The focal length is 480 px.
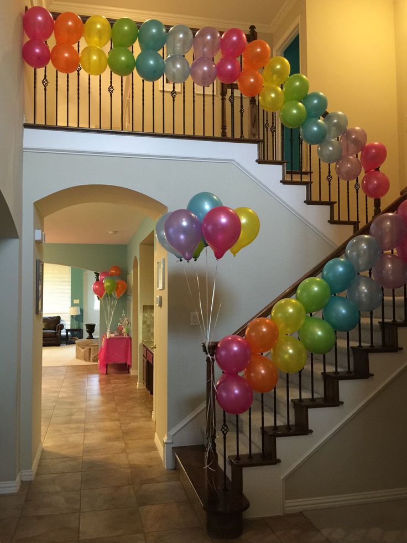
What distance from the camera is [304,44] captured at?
249 inches

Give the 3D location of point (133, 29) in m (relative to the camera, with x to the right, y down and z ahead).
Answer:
(-0.59, -2.05, 4.11)

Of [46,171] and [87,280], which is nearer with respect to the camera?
[46,171]

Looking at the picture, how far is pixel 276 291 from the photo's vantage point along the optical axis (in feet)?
16.0

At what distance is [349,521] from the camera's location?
3.45 meters

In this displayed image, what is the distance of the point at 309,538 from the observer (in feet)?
10.6

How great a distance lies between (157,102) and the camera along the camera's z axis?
24.6ft

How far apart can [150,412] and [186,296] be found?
9.05 feet

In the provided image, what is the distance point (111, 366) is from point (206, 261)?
7436 millimetres

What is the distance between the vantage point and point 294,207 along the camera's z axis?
4949 mm

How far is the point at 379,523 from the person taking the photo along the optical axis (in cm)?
340

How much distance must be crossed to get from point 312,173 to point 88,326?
10.6m

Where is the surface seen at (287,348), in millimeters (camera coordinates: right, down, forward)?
(575, 527, 3295)

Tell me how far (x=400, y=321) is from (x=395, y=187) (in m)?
2.95

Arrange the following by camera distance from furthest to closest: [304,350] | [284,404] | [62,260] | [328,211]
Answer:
[62,260], [328,211], [284,404], [304,350]

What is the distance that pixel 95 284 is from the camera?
11359mm

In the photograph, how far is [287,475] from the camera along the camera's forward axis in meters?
3.59

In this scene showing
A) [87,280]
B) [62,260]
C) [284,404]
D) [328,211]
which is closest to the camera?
[284,404]

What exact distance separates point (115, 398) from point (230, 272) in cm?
393

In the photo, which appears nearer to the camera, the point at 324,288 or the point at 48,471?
the point at 324,288

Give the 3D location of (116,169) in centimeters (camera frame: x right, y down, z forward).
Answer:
(-82, -96, 454)

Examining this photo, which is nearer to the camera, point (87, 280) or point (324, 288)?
point (324, 288)

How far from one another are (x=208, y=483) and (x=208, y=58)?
3480 millimetres
